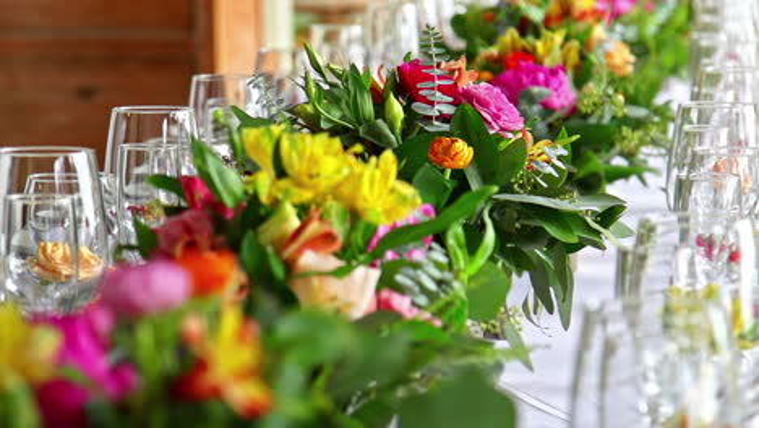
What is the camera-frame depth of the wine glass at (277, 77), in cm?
309.7
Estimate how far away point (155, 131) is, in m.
1.996
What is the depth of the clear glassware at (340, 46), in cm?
366.0
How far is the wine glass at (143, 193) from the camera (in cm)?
187.3
